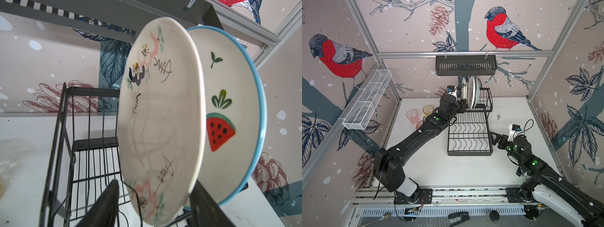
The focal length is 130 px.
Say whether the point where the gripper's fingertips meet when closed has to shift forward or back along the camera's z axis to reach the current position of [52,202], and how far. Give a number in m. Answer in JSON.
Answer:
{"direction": "forward", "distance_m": 0.025}

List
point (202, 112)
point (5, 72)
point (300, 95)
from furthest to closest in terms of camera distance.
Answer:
point (300, 95)
point (5, 72)
point (202, 112)

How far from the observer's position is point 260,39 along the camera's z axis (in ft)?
1.497

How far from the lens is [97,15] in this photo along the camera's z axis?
0.183m

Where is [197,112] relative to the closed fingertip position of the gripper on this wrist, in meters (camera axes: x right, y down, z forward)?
(0.028, -0.049, -0.016)

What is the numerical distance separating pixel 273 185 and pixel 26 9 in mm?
883

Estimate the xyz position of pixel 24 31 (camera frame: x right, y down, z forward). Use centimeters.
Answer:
(-29.6, -18.0, 30.0)

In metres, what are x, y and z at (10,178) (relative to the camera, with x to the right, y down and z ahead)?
(-0.328, 0.142, 0.308)

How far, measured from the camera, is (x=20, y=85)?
379 mm

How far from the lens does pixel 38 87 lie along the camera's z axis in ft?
1.311

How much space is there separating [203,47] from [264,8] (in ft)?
1.692

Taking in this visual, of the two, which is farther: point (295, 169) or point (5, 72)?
point (295, 169)

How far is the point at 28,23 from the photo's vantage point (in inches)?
11.55

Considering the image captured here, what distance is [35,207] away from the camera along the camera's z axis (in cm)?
29.2

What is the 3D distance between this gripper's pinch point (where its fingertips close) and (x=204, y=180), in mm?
62

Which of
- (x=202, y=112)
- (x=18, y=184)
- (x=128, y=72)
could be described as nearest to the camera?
(x=202, y=112)

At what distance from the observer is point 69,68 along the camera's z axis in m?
0.389

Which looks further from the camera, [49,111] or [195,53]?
[49,111]

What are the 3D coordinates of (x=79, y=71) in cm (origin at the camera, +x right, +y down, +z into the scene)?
(-22.4, -12.5, 40.4)

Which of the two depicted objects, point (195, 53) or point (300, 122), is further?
point (300, 122)

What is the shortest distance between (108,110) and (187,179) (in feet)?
1.667

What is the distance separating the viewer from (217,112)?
0.409ft

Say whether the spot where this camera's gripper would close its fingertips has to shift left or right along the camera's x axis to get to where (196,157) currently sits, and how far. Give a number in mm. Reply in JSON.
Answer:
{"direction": "right", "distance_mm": 27}

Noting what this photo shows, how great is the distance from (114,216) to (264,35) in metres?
0.655

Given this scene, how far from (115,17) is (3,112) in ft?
1.594

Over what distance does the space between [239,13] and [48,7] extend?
0.491m

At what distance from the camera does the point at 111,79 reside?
45.9 centimetres
